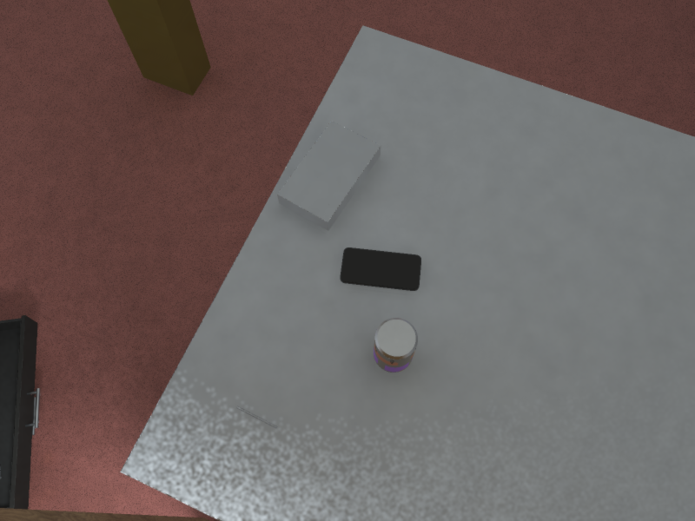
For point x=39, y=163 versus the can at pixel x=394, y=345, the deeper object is point x=39, y=163.
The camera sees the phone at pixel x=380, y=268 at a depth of 4.1 feet.
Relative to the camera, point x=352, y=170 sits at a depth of 4.3 feet.
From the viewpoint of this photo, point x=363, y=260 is 4.2 feet away.
